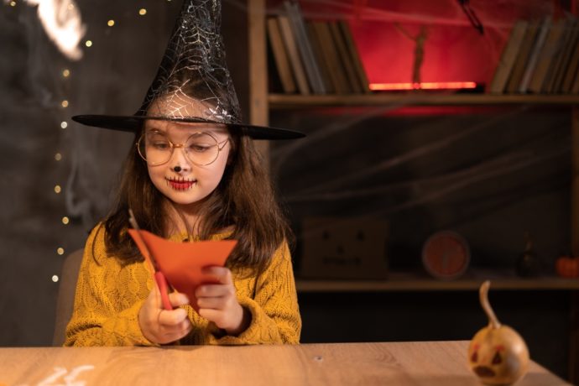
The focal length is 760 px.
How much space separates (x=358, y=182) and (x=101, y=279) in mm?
1610

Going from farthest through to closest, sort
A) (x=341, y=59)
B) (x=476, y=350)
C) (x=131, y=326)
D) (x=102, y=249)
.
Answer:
(x=341, y=59) > (x=102, y=249) > (x=131, y=326) > (x=476, y=350)

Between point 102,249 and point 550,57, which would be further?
point 550,57

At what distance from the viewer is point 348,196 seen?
3066 mm

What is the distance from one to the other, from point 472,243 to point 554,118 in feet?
1.96

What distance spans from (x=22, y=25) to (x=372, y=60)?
4.46ft

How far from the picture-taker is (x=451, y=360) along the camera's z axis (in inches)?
44.8

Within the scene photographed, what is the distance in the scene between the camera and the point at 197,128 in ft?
4.98

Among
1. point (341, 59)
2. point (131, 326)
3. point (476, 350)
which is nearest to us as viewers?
point (476, 350)

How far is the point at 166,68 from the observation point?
1.57m

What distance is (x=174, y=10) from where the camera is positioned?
2943 mm

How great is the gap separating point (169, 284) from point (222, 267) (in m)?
0.12

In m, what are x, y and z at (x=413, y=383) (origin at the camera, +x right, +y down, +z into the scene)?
(0.17, 0.26, 1.03)

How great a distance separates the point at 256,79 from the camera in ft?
8.79

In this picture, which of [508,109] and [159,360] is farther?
[508,109]

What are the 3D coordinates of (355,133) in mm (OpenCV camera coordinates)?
(264, -240, 3041)

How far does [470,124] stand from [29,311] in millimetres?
1876

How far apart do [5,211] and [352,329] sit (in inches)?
56.7

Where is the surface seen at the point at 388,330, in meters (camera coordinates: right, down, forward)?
(0.40, 0.56, 3.10)

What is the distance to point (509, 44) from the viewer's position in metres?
2.76

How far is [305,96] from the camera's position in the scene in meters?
2.71

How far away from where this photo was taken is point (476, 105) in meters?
2.81

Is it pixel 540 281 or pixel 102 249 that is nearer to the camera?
pixel 102 249
